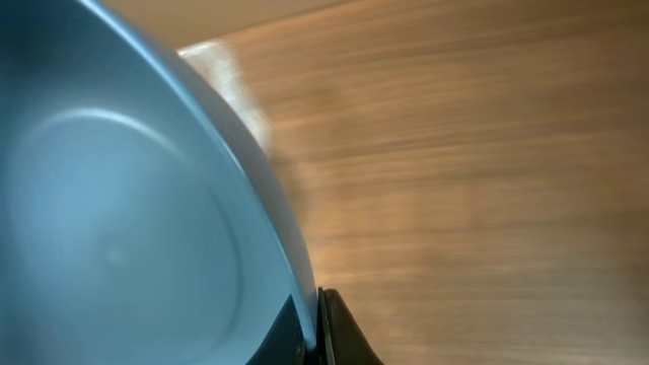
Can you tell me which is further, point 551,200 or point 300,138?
point 300,138

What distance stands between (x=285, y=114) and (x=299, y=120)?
0.92 inches

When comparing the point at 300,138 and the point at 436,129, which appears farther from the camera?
the point at 300,138

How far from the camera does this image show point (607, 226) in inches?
12.87

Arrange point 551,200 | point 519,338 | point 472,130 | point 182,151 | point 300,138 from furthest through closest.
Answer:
1. point 300,138
2. point 472,130
3. point 551,200
4. point 519,338
5. point 182,151

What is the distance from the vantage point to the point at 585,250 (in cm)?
32.7

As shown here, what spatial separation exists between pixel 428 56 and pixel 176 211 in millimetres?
394

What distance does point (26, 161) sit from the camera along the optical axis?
0.384 feet

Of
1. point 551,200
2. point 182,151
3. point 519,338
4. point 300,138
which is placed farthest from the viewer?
point 300,138

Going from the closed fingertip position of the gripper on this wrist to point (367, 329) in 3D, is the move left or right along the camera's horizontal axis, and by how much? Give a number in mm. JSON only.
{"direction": "right", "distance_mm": 51}

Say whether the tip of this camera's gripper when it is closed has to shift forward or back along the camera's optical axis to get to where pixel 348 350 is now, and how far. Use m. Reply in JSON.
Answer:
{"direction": "back", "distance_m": 0.035}

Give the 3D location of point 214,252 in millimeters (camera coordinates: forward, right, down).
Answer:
(112, -37, 24)

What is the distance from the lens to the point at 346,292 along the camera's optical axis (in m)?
0.374

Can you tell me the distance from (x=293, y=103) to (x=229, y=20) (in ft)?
0.557

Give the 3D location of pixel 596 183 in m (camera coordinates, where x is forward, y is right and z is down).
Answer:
(0.338, 0.286, 0.002)

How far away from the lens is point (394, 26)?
43.7 cm

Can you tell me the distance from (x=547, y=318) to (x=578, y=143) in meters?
0.187

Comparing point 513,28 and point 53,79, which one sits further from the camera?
point 513,28

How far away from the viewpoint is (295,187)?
420 millimetres

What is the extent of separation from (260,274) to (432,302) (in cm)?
29.5

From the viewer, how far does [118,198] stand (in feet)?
0.375

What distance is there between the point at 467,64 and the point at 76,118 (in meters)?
0.410

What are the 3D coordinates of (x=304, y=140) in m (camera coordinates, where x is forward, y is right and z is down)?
(0.432, -0.022, -0.054)

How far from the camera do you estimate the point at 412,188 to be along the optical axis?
38.3 centimetres

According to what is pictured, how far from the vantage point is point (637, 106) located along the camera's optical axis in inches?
13.58

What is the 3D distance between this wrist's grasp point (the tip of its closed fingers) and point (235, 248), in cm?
3.5

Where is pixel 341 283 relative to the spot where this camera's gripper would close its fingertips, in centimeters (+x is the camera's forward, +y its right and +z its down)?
(28.3, 2.3, 8.2)
